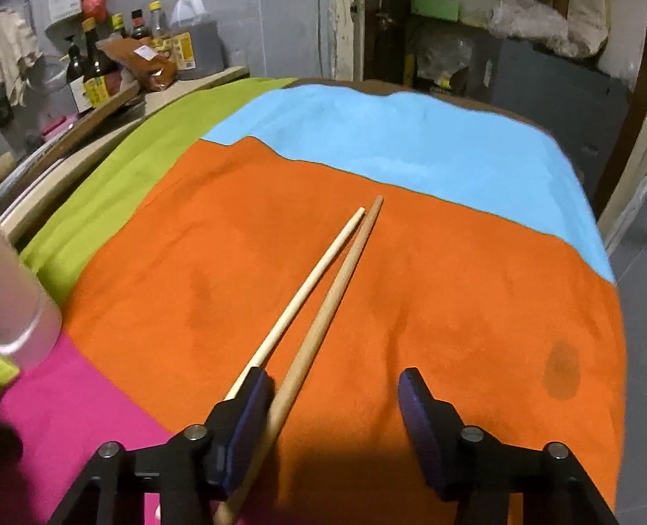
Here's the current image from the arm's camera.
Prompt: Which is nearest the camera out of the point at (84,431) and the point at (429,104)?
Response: The point at (84,431)

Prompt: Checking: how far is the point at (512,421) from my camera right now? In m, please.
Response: ~0.097 m

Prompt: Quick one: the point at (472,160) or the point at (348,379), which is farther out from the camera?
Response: The point at (472,160)

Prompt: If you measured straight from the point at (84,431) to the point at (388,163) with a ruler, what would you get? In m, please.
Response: ~0.252 m

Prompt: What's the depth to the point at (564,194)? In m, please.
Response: ~0.186 m

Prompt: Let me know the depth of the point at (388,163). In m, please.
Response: ~0.213 m

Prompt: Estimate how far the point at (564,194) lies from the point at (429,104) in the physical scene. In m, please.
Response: ~0.165 m

